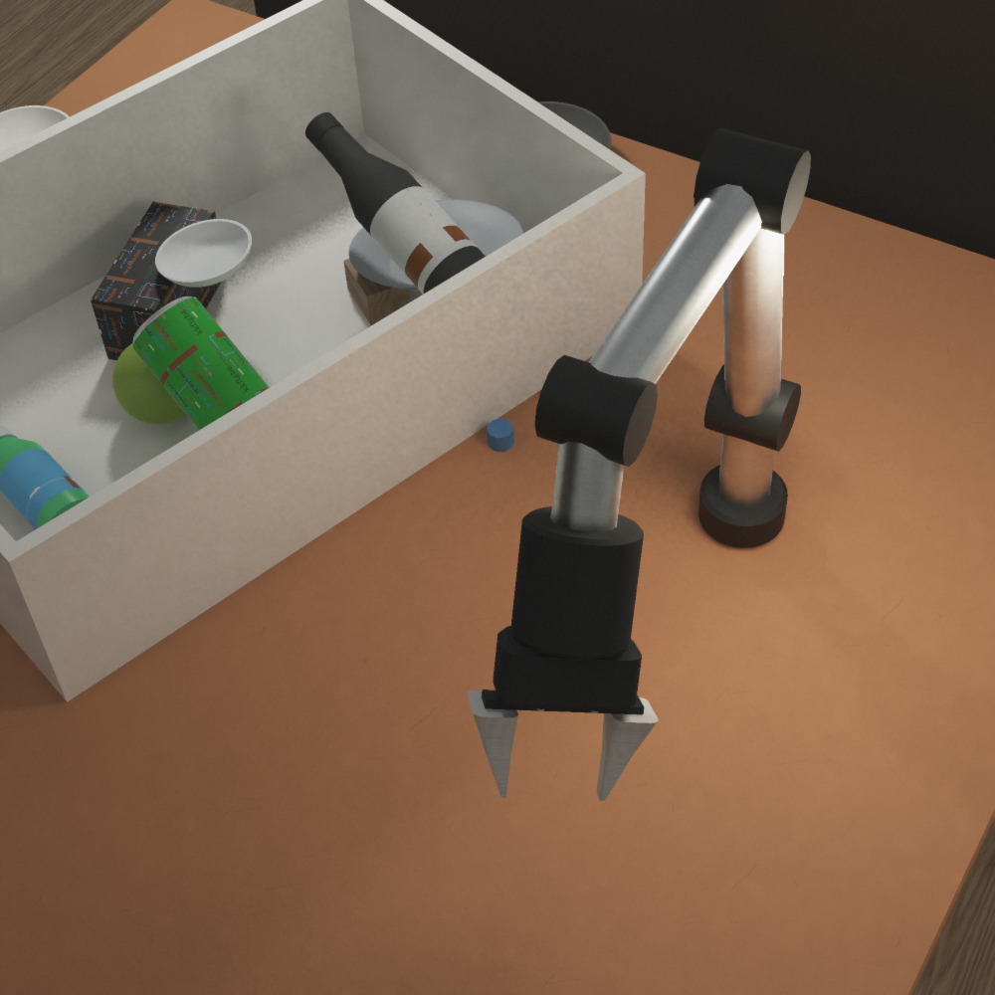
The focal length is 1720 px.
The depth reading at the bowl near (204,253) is one hundred fifty-one centimetres.
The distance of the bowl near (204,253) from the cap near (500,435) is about thirty-two centimetres.
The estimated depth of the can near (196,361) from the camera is one hundred thirty-seven centimetres.
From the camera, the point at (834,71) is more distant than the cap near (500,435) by twenty-five centimetres.
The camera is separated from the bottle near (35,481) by one hundred thirty-eight centimetres.
